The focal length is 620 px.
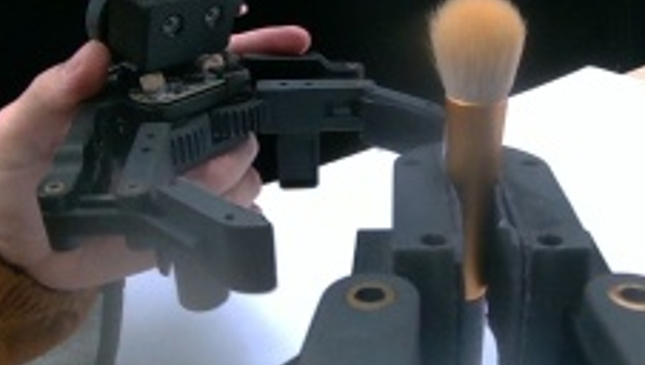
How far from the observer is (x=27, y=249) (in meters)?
0.271

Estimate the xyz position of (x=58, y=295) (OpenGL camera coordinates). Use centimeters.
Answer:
(-11.6, -5.0, -29.5)

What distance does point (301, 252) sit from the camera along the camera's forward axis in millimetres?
460

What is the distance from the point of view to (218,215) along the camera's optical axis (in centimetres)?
17.0

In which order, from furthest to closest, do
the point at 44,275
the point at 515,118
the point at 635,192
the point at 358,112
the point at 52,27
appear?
the point at 52,27
the point at 515,118
the point at 635,192
the point at 44,275
the point at 358,112

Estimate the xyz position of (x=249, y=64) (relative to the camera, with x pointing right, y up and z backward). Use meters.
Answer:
(-0.030, 0.050, -0.268)

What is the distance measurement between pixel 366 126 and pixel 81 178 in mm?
110

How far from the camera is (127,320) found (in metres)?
0.443

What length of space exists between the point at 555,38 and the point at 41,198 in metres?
1.402

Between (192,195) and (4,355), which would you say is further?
(4,355)

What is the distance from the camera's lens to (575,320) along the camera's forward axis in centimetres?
7.3

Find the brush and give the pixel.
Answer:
[478,121]

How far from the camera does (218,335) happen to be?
400mm

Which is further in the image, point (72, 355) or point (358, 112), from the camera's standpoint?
point (72, 355)

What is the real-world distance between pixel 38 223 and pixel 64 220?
0.290 ft

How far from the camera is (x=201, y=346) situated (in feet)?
1.299

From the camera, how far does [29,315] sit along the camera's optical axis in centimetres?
29.5

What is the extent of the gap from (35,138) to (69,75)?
0.092 ft
